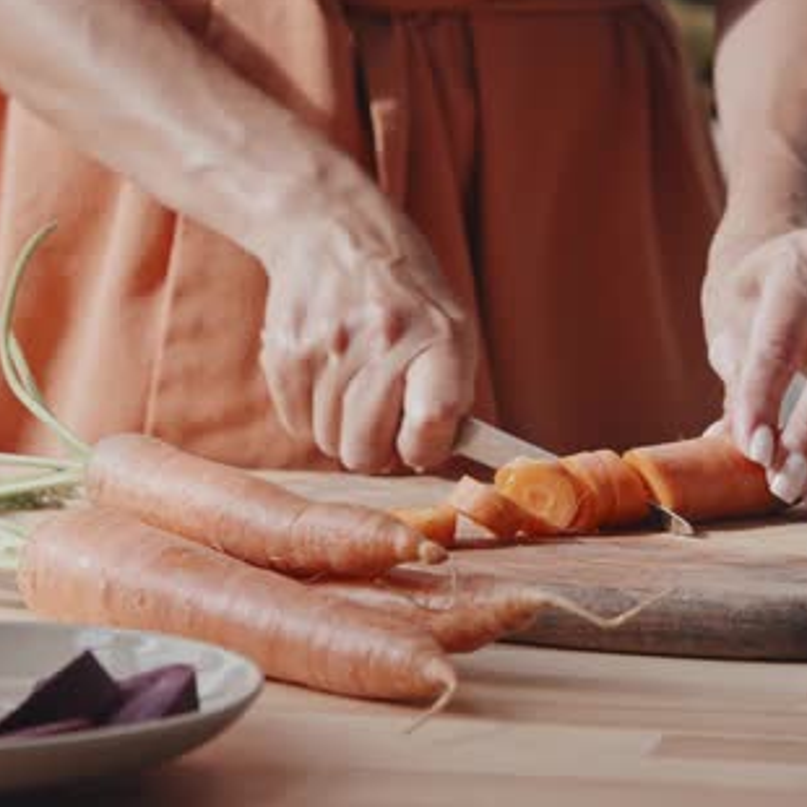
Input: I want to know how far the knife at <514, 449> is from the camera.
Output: approximately 165cm
